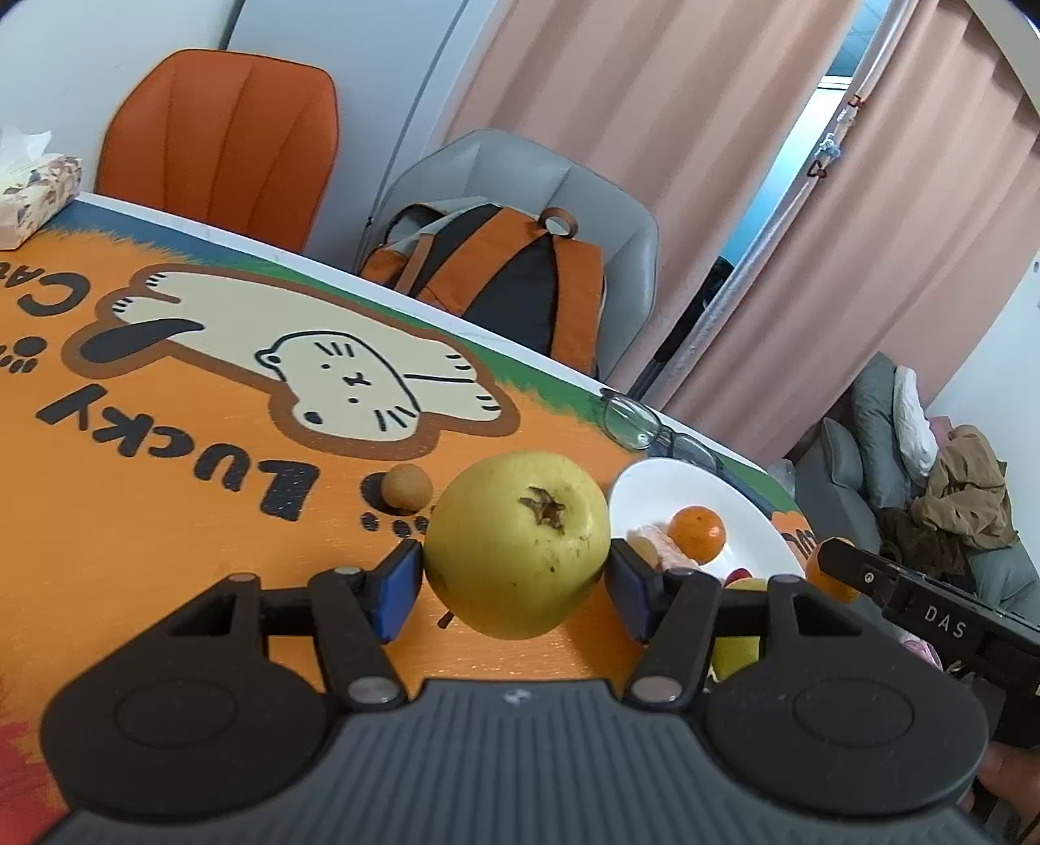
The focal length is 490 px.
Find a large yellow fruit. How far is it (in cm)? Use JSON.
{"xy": [518, 535], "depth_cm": 12.2}
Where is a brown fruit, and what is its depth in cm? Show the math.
Position in the image: (406, 488)
Opposite edges: (402, 509), (411, 464)
Size in pixels = sqrt((411 - 402)^2 + (509 - 464)^2) = 46 px
Real size: about 2.5 cm
Depth = focal length * real size / size in pixels = 490 * 2.5 / 46 = 26.6 cm
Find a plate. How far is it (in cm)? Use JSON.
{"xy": [655, 488], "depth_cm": 33.7}
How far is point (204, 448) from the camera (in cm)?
22.5
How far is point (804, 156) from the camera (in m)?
1.207
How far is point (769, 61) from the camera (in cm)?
99.5
